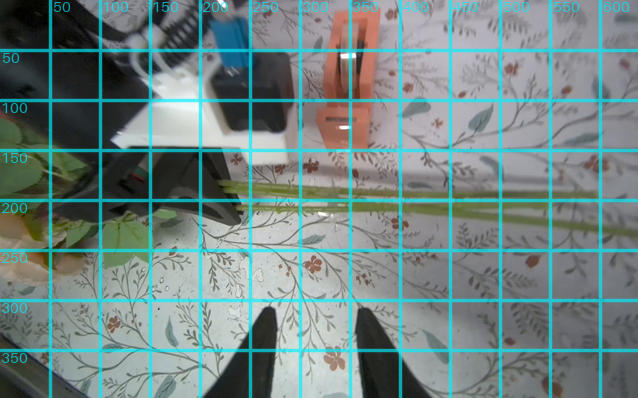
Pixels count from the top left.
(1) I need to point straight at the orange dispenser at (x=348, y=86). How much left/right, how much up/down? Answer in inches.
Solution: right: 1.1 inches, up: 3.1 inches
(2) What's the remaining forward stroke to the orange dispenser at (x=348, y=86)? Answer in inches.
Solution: approx. 6.5 inches
